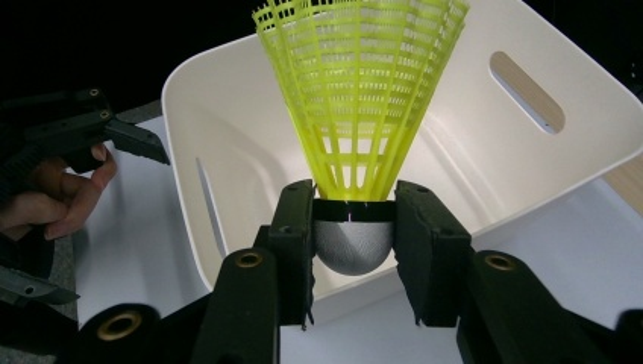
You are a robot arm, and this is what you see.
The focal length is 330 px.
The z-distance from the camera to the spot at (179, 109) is 8.8 in.
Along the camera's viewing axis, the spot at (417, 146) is 13.7 in out.
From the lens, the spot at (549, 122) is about 14.4 in away.
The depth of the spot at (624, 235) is 11.7 in.
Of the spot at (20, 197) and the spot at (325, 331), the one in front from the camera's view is the spot at (20, 197).
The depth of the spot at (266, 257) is 2.7 in.
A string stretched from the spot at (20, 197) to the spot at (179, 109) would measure 4.4 in.
